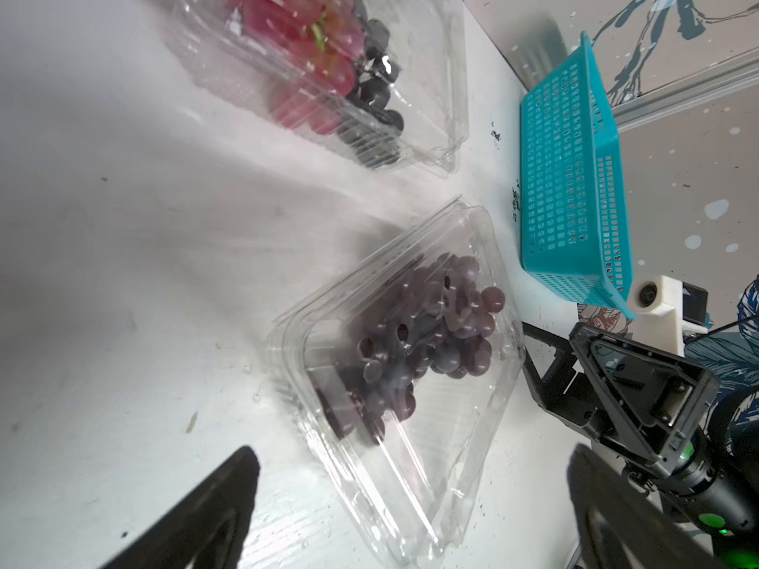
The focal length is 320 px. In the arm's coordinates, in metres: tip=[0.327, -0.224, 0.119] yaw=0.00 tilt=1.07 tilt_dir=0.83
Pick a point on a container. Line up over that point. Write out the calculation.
Container: at (398, 408)
Going straight down, the gripper lands at: (249, 419)
Error right in the picture ≈ 0.074 m
Error up in the picture ≈ 0.000 m
Picture right, in the arm's axes = (cos(yaw), sin(yaw)) = (cos(0.00), sin(0.00)) = (1.000, 0.000)
Picture up, in the arm's axes = (-sin(yaw), cos(yaw)) = (0.000, 1.000)
Move = error right × picture right + error up × picture up = 0.074 × (1.000, 0.000) + 0.000 × (0.000, 1.000) = (0.074, 0.000) m
New position = tip + move = (0.327, -0.224) + (0.074, 0.000) = (0.401, -0.224) m
Distance to move = √(0.074² + 0.000²) = 0.074 m
Lined up already (within 0.02 m)? 0.074 ≥ 0.02, so no
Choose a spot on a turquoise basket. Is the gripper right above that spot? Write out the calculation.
Turquoise basket: at (575, 242)
Going straight down, the gripper lands at: (249, 419)
Error right in the picture ≈ 0.328 m
Error up in the picture ≈ 0.155 m
Picture right, in the arm's axes = (cos(yaw), sin(yaw)) = (cos(0.00), sin(0.00)) = (1.000, 0.000)
Picture up, in the arm's axes = (-sin(yaw), cos(yaw)) = (0.000, 1.000)
Move = error right × picture right + error up × picture up = 0.328 × (1.000, 0.000) + 0.155 × (0.000, 1.000) = (0.328, 0.155) m
New position = tip + move = (0.327, -0.224) + (0.328, 0.155) = (0.655, -0.069) m
Distance to move = √(0.328² + 0.155²) = 0.363 m
Lined up (within 0.02 m)? 0.363 ≥ 0.02, so no
